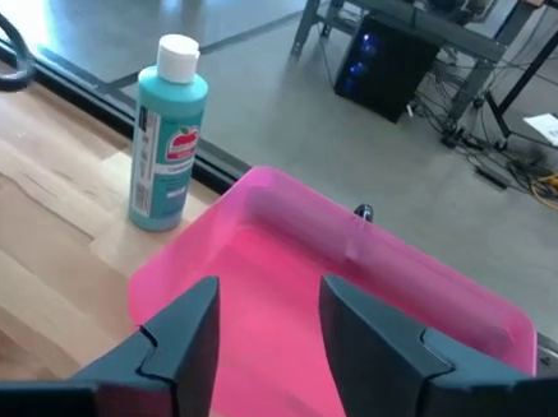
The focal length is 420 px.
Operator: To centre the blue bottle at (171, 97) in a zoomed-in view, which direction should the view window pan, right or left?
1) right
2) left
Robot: 2
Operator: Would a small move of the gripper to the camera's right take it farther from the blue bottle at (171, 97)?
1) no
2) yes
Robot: 2
